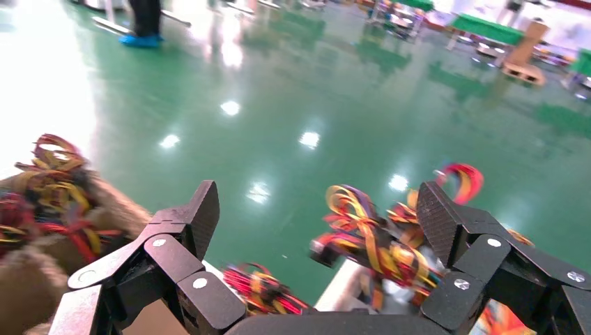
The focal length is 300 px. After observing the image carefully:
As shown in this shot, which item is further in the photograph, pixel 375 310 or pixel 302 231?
pixel 302 231

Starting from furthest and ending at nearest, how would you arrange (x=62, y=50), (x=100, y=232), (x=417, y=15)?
(x=417, y=15)
(x=62, y=50)
(x=100, y=232)

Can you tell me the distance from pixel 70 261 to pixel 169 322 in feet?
0.497

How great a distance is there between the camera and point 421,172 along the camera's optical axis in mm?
2093

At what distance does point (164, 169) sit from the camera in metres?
1.687

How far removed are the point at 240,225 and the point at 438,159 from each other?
5.126 feet

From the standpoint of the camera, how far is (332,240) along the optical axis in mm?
266

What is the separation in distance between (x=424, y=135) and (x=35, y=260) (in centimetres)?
254.9

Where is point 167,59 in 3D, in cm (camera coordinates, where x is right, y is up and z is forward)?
(-117.3, 100.4, 272.8)

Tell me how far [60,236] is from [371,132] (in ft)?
7.266

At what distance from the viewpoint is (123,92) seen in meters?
2.199

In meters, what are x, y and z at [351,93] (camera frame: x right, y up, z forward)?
(0.501, 0.721, 2.818)

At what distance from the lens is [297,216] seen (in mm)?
1575

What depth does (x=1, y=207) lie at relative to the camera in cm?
34.3

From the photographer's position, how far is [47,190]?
1.220ft

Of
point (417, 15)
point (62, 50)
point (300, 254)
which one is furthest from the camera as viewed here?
point (417, 15)

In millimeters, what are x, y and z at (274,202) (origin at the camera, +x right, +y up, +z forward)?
(-121, -169, 1623)

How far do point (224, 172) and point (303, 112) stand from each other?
3.020ft

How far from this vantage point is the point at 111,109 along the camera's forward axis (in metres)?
2.025

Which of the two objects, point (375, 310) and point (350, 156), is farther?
point (350, 156)

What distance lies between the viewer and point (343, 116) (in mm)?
2472

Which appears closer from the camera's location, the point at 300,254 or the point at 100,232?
the point at 100,232

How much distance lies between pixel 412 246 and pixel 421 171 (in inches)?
75.05
